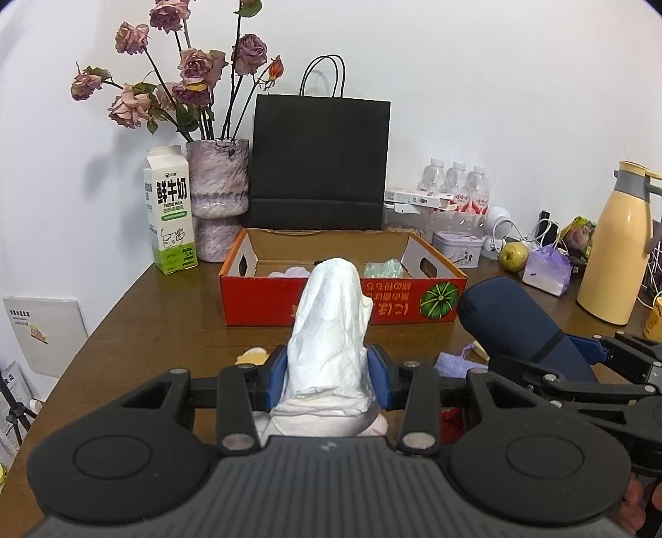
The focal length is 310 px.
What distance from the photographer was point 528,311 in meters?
0.176

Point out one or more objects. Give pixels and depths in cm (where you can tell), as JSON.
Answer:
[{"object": "red cardboard box", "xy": [396, 308], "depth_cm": 39.8}, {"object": "crumpled white tissue", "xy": [329, 331], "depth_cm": 14.1}, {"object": "milk carton", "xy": [169, 215], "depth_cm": 48.9}, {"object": "purple cloth", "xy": [457, 364], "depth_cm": 30.9}, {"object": "yellow thermos", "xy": [616, 244]}, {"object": "black paper bag", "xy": [320, 165], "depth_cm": 54.2}]

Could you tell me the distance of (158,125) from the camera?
55.5cm

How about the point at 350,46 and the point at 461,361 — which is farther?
the point at 350,46

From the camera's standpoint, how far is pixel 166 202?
476 millimetres

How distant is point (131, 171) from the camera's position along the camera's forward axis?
0.582 metres

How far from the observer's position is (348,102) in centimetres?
50.1

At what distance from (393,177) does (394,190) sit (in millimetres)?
81

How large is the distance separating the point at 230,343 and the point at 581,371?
0.351m

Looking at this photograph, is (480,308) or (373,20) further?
(373,20)

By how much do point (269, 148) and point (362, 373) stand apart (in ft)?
1.606

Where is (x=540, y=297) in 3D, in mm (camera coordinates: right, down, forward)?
(419, 43, 508)

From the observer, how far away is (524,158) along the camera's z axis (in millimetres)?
687

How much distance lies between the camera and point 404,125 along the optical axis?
0.630 meters

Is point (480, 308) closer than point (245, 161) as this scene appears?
Yes

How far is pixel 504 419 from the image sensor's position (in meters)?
0.061

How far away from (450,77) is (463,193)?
294 millimetres

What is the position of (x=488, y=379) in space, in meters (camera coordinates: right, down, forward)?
(0.053, 0.035, 0.089)
